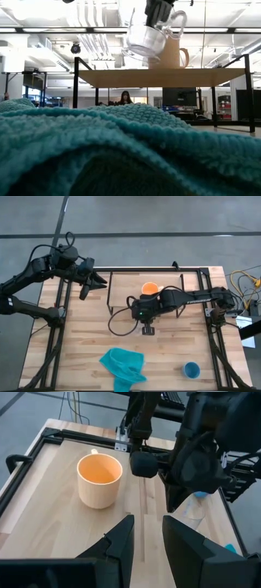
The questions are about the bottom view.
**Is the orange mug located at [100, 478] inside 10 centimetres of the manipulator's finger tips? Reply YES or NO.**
NO.

